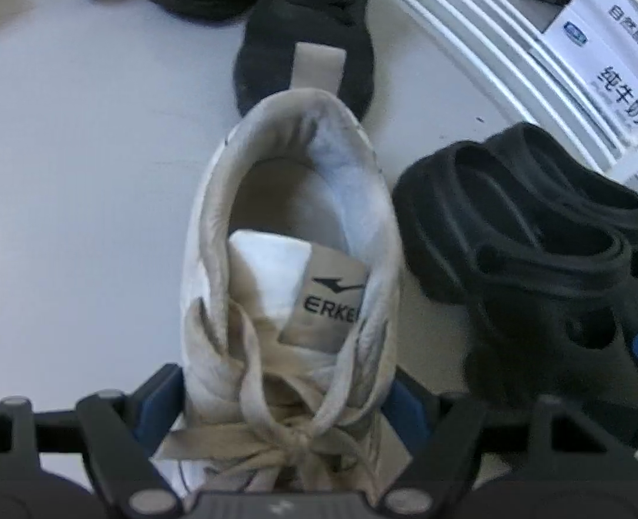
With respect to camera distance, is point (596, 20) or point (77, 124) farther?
point (596, 20)

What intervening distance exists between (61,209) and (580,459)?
0.268m

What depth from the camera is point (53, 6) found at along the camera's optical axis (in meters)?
0.289

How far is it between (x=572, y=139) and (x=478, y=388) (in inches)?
12.09

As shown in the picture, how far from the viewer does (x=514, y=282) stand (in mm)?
232

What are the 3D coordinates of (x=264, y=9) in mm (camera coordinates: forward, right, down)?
(278, -36, -183)

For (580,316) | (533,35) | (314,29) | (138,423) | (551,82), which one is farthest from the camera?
(533,35)

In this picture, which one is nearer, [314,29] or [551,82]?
[314,29]

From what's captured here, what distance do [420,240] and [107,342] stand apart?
19.8 centimetres

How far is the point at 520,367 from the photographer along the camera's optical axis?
0.238 m

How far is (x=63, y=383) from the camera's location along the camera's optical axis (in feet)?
0.620

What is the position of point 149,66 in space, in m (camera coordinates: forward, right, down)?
(0.292, -0.127, -0.149)

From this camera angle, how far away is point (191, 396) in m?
0.116

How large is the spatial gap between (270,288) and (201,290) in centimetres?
2.3

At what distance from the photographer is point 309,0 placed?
27.0cm

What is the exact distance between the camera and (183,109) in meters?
0.285

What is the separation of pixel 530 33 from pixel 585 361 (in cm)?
54.8

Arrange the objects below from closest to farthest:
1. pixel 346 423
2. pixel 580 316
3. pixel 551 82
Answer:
1. pixel 346 423
2. pixel 580 316
3. pixel 551 82

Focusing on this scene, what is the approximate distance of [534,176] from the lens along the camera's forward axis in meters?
0.308

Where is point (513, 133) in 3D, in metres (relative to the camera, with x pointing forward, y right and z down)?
(0.324, 0.162, -0.104)

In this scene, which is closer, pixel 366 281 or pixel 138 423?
pixel 138 423

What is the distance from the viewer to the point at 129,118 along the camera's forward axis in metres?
0.267

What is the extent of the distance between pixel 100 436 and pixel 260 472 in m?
0.050
